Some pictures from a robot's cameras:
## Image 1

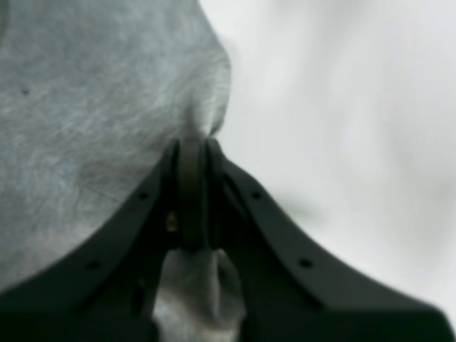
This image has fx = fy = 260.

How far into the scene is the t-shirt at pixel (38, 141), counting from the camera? 12.1 centimetres
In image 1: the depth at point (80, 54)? 12.3 centimetres
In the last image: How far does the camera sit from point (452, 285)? 13.7 centimetres
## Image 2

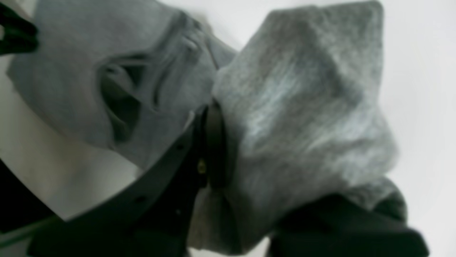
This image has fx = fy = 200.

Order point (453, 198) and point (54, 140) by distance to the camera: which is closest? point (453, 198)
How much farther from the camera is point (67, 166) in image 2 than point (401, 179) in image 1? 10.7 centimetres
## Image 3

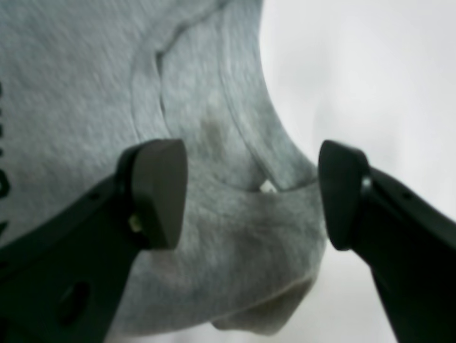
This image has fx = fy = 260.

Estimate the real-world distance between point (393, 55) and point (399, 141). 6.9 centimetres
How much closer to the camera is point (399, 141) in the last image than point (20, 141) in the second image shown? 6.0 centimetres
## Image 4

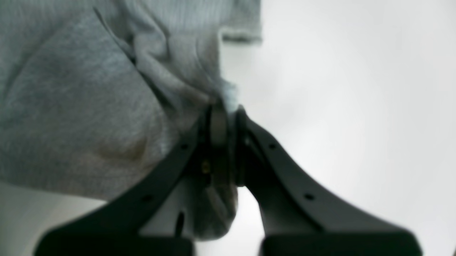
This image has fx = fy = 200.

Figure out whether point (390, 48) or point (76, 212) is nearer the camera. point (76, 212)
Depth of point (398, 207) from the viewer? 26.1 centimetres
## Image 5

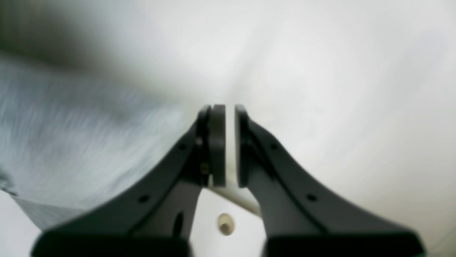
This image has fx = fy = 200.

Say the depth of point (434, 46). 44.1 centimetres
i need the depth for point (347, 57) 45.6 centimetres
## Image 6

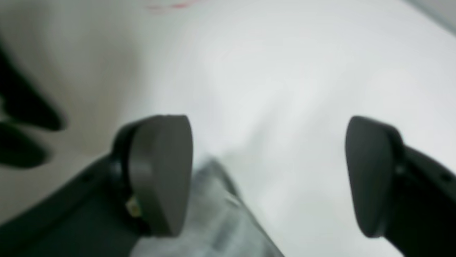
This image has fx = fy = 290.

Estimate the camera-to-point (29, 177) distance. 31.9 centimetres
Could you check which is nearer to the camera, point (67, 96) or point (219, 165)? point (219, 165)
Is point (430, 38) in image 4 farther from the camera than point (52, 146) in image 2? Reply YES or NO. YES
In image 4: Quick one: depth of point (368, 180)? 25.2 centimetres
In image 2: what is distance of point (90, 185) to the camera 24.3 centimetres
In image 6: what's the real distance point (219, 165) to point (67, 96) 19.7 centimetres
